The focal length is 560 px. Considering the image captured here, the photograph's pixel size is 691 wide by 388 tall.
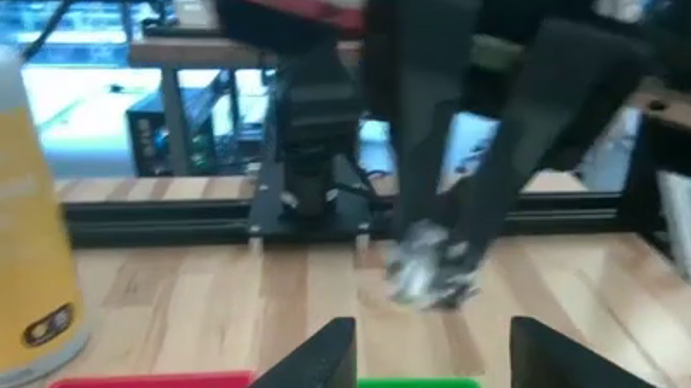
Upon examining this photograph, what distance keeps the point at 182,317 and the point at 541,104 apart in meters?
0.39

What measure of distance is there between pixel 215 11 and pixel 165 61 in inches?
66.17

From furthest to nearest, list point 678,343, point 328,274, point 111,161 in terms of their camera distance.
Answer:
1. point 111,161
2. point 328,274
3. point 678,343

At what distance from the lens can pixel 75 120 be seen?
142.93 inches

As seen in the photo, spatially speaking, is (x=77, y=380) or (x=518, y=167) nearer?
(x=518, y=167)

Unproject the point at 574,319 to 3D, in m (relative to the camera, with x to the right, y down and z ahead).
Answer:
(0.194, 0.106, 0.454)

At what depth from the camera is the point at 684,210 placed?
52.0 cm

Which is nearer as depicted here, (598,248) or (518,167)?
(518,167)

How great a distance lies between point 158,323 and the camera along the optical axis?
462 millimetres

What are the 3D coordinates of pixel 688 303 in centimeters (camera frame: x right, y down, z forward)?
(30.5, 9.7, 46.8)

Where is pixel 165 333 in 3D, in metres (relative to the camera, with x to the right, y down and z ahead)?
(-0.143, 0.111, 0.449)

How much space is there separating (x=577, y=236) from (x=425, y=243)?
0.52m

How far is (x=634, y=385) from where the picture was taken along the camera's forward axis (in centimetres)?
7.1

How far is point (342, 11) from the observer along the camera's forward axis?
0.569ft

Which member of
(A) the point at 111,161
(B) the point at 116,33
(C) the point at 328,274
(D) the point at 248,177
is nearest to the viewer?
(C) the point at 328,274

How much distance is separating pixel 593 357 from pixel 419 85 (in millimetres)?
87

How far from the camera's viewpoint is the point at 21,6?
4009 mm

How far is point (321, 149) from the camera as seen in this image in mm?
561

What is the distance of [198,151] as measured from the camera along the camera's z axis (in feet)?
7.44

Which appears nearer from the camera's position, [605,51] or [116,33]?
[605,51]

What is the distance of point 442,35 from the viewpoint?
146 mm

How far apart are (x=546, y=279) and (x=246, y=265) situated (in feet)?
0.94

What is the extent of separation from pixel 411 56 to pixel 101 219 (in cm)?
53.5
